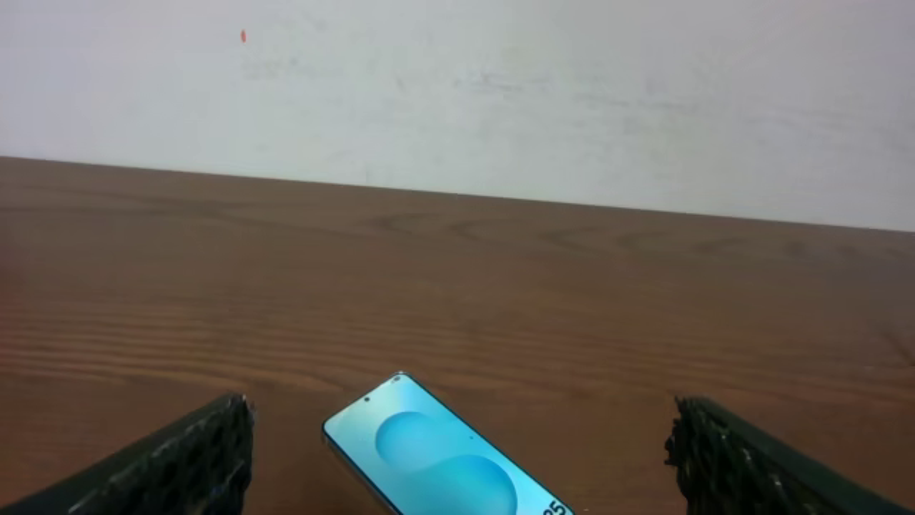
L/R of the phone w.r.t. gripper	left
approach-axis distance from the fingertips to the phone	109 mm
the phone vertical misalignment, end effector frame	150 mm down
